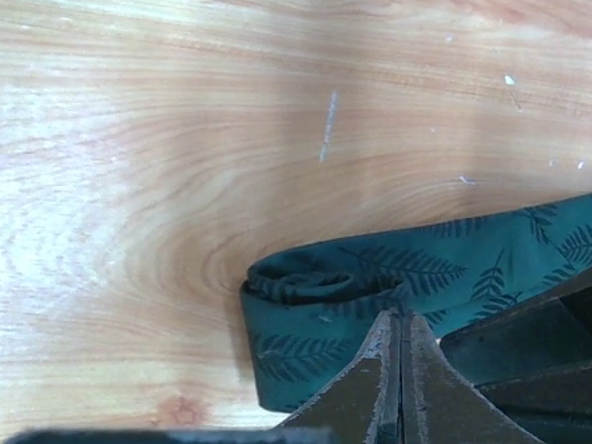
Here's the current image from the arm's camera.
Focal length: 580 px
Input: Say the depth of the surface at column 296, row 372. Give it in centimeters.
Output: 18.6 centimeters
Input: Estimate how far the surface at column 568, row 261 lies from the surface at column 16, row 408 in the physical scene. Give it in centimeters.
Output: 19.1 centimeters
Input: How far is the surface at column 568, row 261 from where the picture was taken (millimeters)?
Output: 208 millimeters
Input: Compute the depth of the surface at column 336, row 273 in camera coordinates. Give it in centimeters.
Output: 19.0 centimeters
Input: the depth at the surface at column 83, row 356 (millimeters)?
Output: 185 millimeters
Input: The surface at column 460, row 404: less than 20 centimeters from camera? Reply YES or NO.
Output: YES
